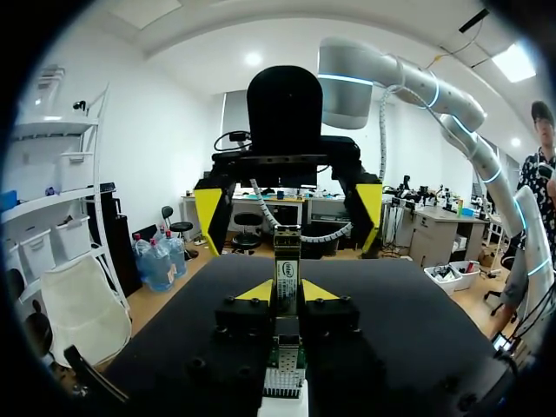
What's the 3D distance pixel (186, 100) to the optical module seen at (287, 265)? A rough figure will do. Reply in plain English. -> In the real scene, pixel (186, 100) and the optical module seen at (287, 265) are separated by 307 cm, point to point.
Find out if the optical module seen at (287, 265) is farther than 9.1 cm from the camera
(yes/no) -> yes
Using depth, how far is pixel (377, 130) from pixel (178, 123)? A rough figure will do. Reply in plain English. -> Pixel (377, 130) and pixel (178, 123) are 309 cm apart.
